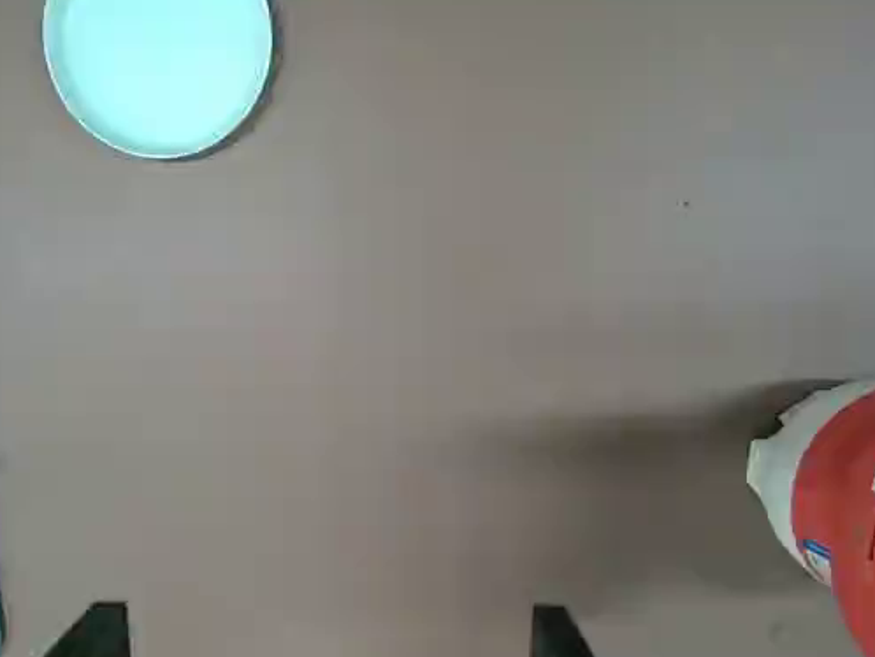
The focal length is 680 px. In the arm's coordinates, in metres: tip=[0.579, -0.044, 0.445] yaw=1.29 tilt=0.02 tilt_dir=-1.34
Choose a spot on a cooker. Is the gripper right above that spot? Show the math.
Cooker: pixel (860, 510)
Going straight down, the gripper lands at: (380, 382)
Gap right in the picture ≈ 0.317 m
Gap up in the picture ≈ -0.067 m
Picture right, in the arm's axes = (cos(yaw), sin(yaw)) = (cos(1.29), sin(1.29)) = (0.277, 0.961)
Picture up, in the arm's axes = (-sin(yaw), cos(yaw)) = (-0.961, 0.277)
Move = gap right × picture right + gap up × picture up = 0.317 × (0.277, 0.961) + (-0.067) × (-0.961, 0.277) = (0.152, 0.286) m
New position = tip + move = (0.579, -0.044) + (0.152, 0.286) = (0.731, 0.242) m
Distance to move = √(0.152² + 0.286²) = 0.324 m
Lined up (within 0.02 m)? 0.324 ≥ 0.02, so no
